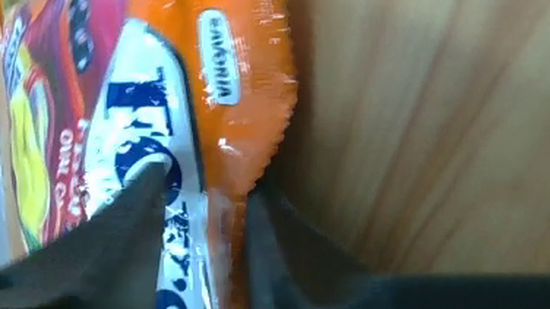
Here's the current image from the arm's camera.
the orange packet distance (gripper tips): 3.6 cm
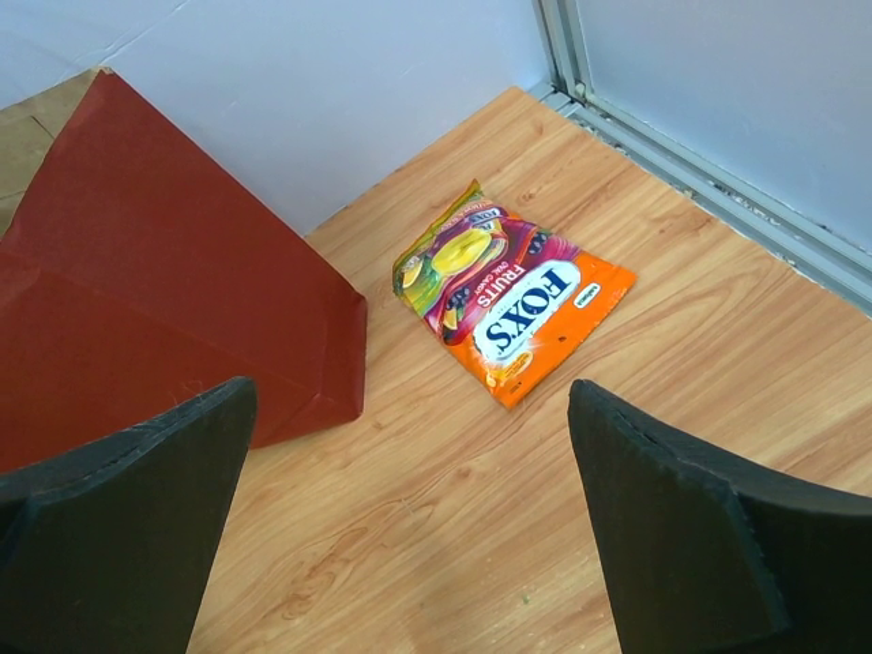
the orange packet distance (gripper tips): 26.1 cm
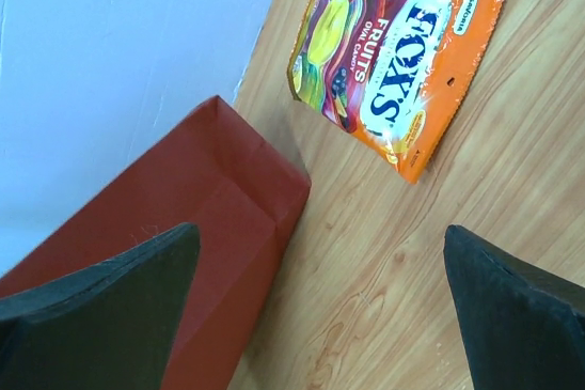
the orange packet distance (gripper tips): 17.1 cm
